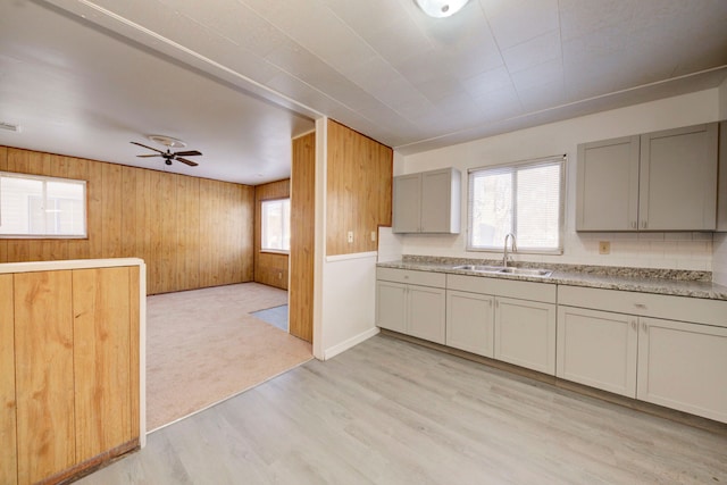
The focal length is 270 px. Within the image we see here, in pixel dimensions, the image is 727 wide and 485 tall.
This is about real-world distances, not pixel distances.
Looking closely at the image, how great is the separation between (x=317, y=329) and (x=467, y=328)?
157 centimetres

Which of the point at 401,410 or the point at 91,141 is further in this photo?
the point at 91,141

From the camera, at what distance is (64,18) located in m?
1.62

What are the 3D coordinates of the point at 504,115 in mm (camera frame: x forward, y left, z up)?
(2695, -1427, 1284)

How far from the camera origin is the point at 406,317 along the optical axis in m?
3.21

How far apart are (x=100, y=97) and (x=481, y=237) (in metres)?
4.33

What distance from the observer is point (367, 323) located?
134 inches

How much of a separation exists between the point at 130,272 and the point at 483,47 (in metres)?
2.60

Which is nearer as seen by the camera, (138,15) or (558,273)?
(138,15)

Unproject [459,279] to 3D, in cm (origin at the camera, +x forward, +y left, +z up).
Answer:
(282, -101, -40)

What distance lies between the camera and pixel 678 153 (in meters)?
2.11

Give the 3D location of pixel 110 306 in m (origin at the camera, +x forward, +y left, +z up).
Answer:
(1.49, 1.41, -0.36)

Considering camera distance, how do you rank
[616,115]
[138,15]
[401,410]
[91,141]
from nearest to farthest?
[138,15], [401,410], [616,115], [91,141]

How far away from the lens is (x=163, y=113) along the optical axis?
2.91 meters

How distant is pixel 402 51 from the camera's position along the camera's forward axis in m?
1.81

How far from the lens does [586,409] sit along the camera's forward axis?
2.04 metres

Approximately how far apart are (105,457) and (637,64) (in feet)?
13.8

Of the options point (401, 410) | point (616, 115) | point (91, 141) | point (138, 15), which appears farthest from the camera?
point (91, 141)

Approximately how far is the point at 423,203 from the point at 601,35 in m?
2.12

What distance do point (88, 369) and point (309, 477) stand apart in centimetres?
133

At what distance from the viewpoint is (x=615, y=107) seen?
98.4 inches

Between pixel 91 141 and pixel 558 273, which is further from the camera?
pixel 91 141

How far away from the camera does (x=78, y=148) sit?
419cm
